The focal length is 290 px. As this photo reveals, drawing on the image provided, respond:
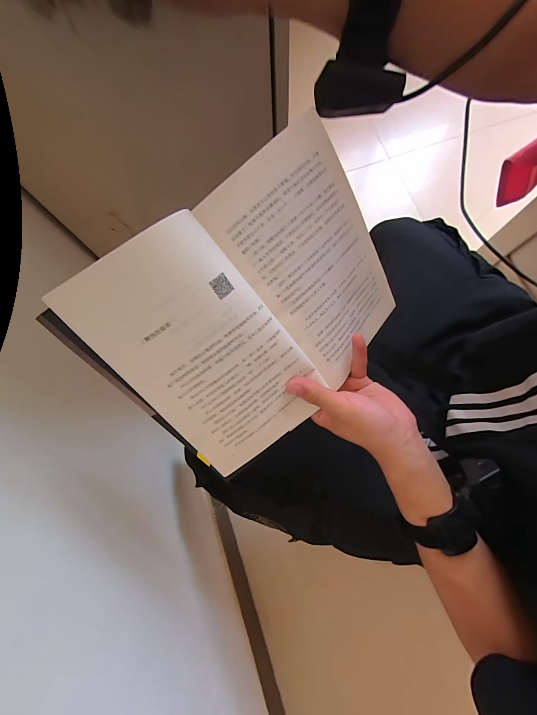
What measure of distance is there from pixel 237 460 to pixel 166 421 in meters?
0.081

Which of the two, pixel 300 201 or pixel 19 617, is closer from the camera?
pixel 300 201

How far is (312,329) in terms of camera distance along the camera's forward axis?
10.76 inches

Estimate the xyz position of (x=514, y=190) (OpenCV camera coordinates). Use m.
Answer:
(0.519, -0.352, 0.611)

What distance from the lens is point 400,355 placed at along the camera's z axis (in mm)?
460

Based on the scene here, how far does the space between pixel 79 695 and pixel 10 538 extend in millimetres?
298

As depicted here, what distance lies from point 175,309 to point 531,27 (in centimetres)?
32.8

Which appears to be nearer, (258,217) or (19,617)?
(258,217)

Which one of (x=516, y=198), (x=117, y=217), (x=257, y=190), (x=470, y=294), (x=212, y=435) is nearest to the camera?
(x=257, y=190)

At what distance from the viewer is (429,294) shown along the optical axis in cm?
49.6

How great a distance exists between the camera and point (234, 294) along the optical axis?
0.747 ft

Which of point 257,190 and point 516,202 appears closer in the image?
point 257,190

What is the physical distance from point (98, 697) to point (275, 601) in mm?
356

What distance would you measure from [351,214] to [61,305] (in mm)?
248

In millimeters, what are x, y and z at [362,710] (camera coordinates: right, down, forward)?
(210, 790, 649)

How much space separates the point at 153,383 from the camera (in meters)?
0.226

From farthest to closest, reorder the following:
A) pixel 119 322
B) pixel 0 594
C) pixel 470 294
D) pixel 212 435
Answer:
1. pixel 0 594
2. pixel 470 294
3. pixel 212 435
4. pixel 119 322

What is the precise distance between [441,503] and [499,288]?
1.217 ft

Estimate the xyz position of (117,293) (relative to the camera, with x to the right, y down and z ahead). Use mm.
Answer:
(-101, -43, 194)

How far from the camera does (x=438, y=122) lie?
2.768ft

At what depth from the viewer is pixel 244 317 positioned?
23.4 centimetres

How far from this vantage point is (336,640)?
26.16 inches

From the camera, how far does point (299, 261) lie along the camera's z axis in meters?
0.254
